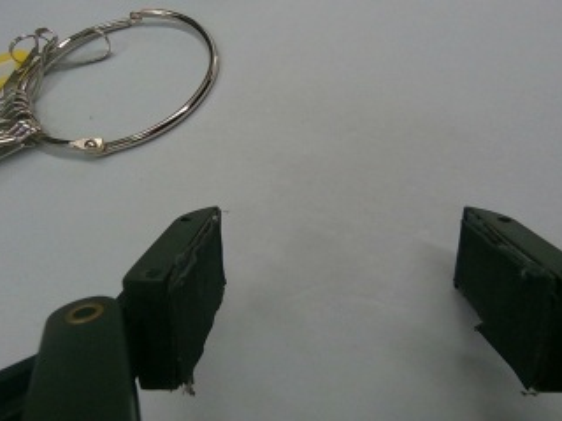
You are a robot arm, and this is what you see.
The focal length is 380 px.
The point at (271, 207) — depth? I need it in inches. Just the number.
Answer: 5.1
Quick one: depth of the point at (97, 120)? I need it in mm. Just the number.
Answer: 166
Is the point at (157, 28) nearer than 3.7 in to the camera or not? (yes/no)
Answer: No.
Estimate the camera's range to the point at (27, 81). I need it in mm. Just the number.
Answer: 180
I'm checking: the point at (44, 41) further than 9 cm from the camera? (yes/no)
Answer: Yes.
